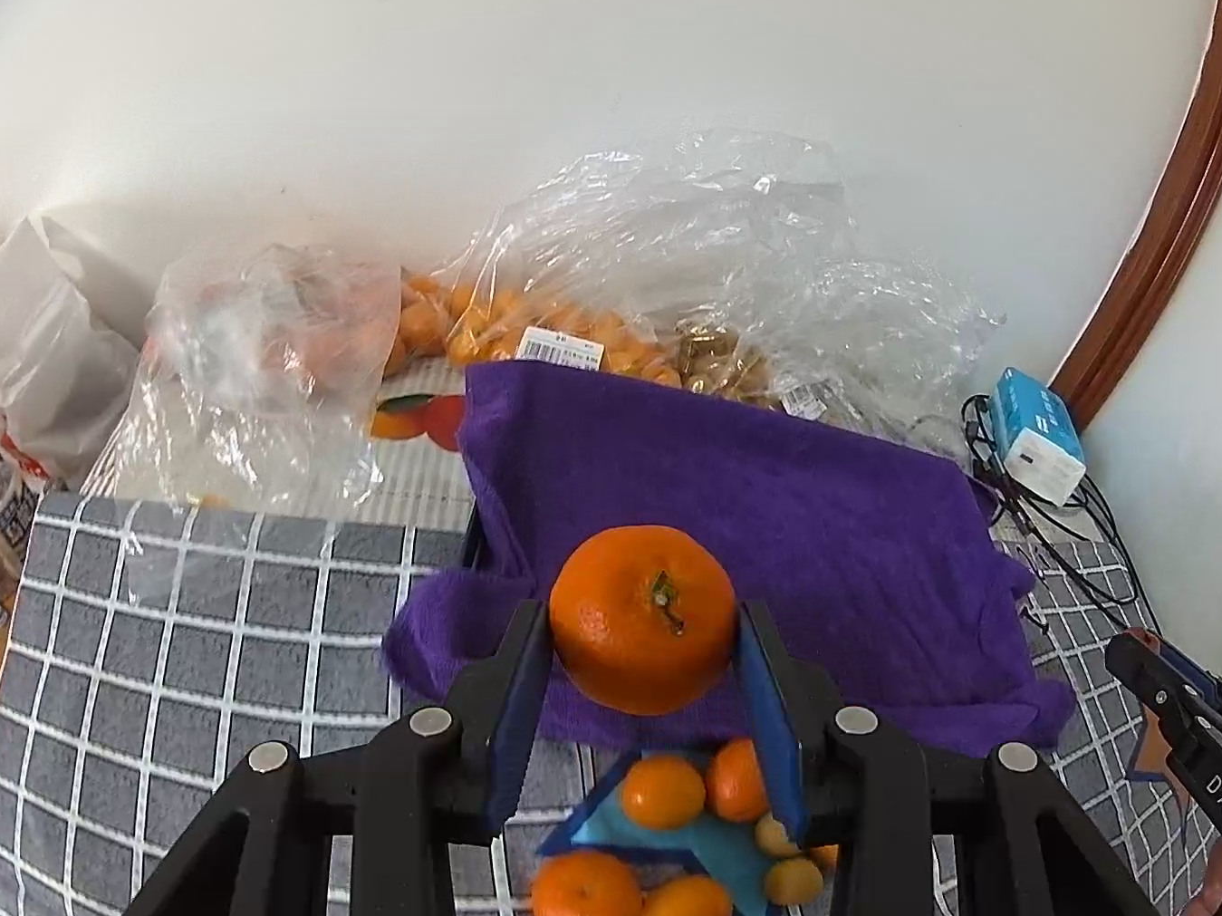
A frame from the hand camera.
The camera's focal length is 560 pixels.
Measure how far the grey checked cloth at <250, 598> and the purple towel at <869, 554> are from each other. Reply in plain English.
It's about 14.1 inches.
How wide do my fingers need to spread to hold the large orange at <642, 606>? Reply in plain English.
My estimate is 1.5 inches.
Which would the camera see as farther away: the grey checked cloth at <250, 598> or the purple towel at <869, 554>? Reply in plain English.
Farther: the purple towel
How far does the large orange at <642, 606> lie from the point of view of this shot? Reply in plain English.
I'd estimate 4.2 inches.
